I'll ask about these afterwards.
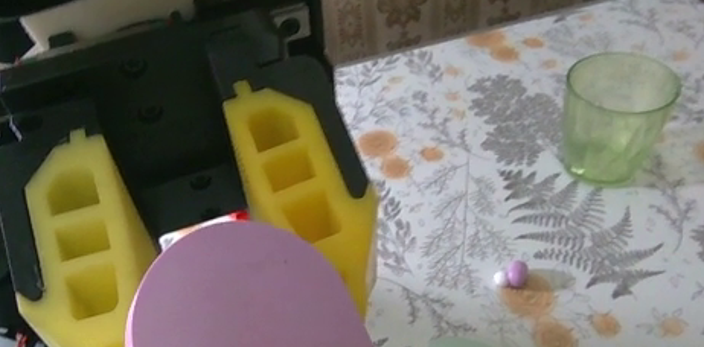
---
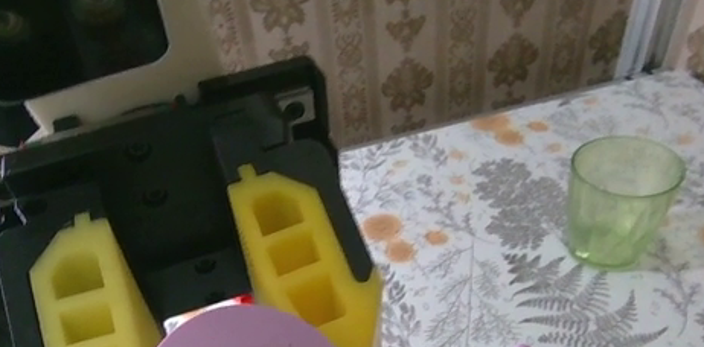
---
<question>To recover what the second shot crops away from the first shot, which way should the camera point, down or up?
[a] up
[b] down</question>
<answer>b</answer>
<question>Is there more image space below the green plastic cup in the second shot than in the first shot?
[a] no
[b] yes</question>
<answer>a</answer>
